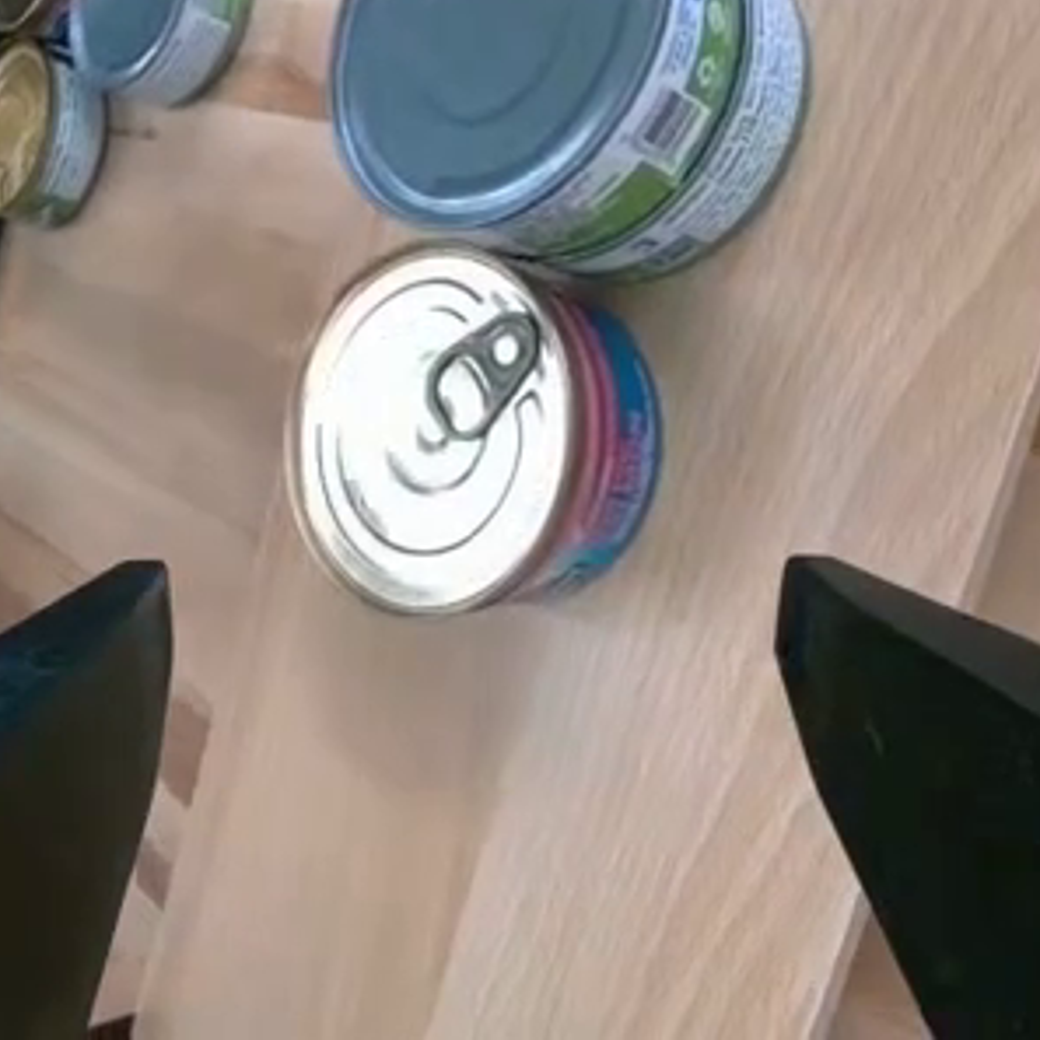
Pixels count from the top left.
How much is the width of the tin at pixel (474, 407)? Give it in centimetres. Roughly is fine. Answer: 9 centimetres.
